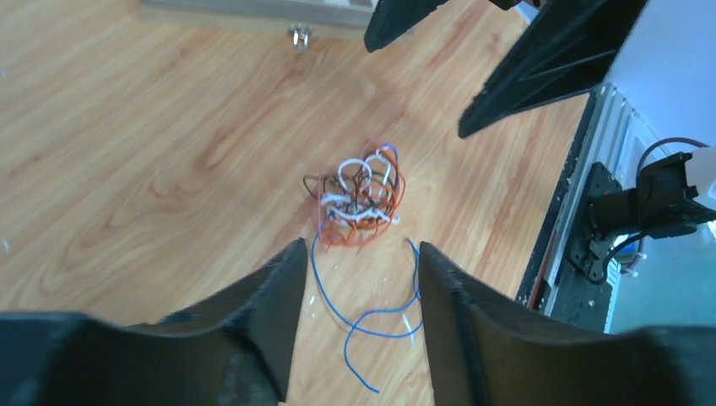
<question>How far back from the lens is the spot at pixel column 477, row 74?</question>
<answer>52 cm</answer>
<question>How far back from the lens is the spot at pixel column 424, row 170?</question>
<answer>43 cm</answer>
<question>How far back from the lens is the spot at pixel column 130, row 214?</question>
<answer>28 cm</answer>
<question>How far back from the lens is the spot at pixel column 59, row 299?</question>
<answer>25 cm</answer>
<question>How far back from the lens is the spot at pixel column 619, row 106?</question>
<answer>68 cm</answer>
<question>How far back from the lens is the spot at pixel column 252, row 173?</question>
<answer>33 cm</answer>
